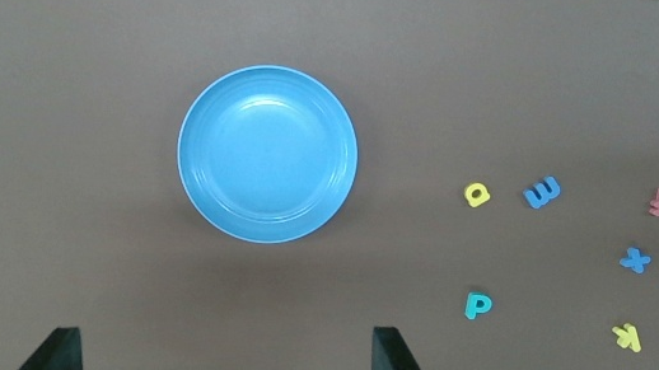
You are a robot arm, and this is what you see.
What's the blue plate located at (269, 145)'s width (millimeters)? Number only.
196
